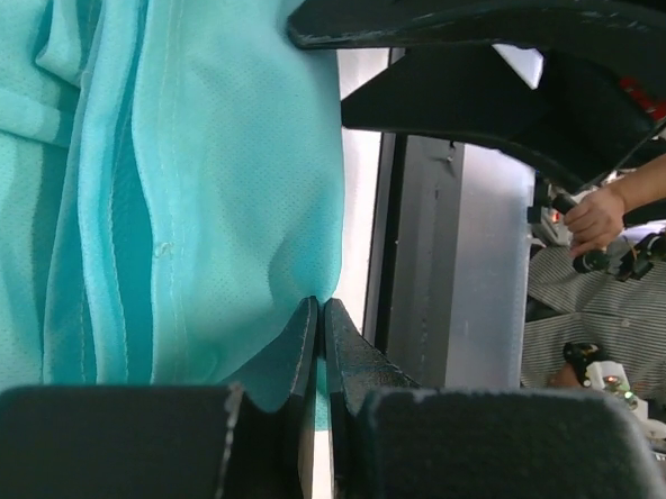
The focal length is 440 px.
Given the spot at pixel x=155, y=432 and the spot at pixel x=83, y=7, return the one farther from the camera.
the spot at pixel x=83, y=7
Is the spot at pixel x=191, y=69 less than 6 cm out from the lens?
no
nearer the camera? the spot at pixel x=167, y=312 or the spot at pixel x=495, y=372
the spot at pixel x=167, y=312
Guess how far the spot at pixel x=561, y=439 is from the lens.
about 3.1 cm
